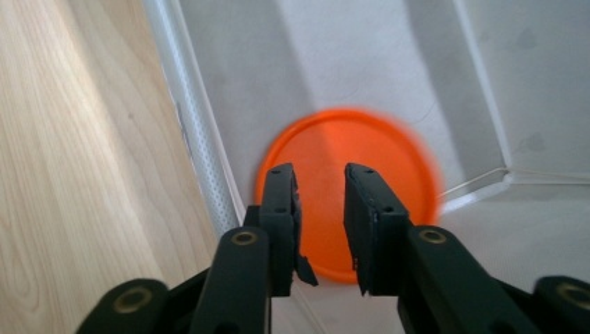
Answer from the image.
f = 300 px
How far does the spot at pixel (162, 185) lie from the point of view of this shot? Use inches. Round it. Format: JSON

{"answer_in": 10}

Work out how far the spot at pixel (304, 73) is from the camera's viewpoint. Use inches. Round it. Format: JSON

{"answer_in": 11}

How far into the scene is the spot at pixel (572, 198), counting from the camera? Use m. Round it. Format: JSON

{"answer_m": 0.24}

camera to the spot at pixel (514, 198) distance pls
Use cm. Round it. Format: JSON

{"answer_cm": 28}

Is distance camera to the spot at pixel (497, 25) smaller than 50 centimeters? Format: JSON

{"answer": true}

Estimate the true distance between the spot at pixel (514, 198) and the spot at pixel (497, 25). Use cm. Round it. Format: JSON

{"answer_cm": 16}

